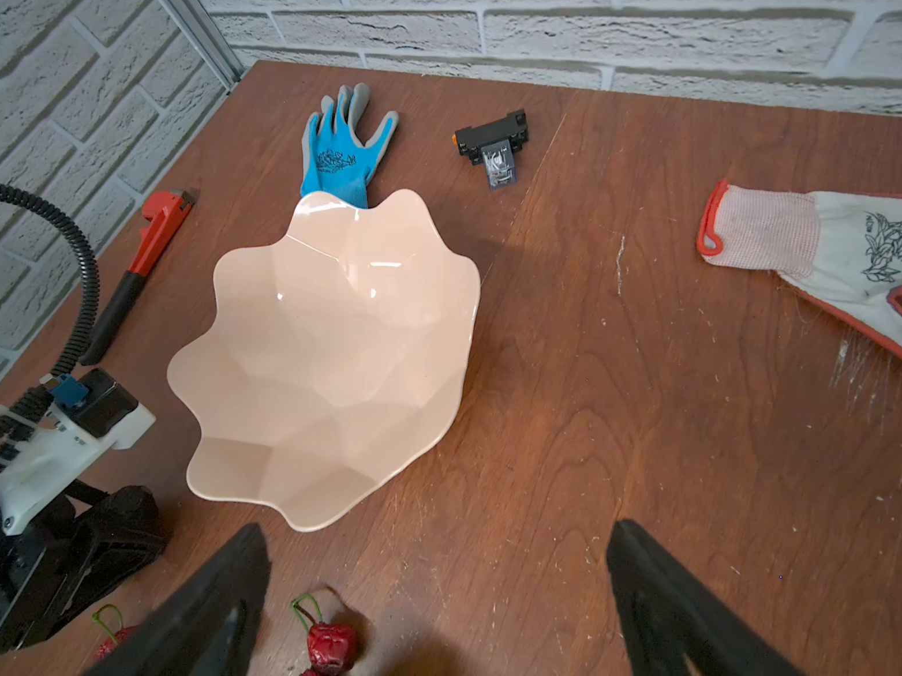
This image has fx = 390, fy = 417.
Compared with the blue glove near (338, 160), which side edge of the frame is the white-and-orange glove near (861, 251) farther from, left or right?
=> Left
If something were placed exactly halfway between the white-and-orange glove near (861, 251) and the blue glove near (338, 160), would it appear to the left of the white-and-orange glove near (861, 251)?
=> Yes
